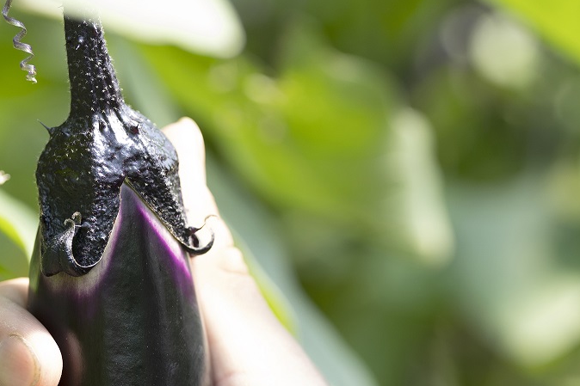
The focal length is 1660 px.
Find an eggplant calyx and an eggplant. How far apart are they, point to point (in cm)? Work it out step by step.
Eggplant calyx: pixel (101, 163), depth ≈ 30.4 cm
Eggplant: pixel (126, 293), depth ≈ 30.8 cm
Gap across the image ≈ 2.4 cm
Depth gap = 30.8 − 30.4 = 0.4 cm
Straight-line distance = √(gap across the image² + depth gap²) = √(2.4² + 0.4²) = 2.4 cm
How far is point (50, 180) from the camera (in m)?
0.309
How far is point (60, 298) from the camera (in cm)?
31.4
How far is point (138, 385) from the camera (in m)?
0.315
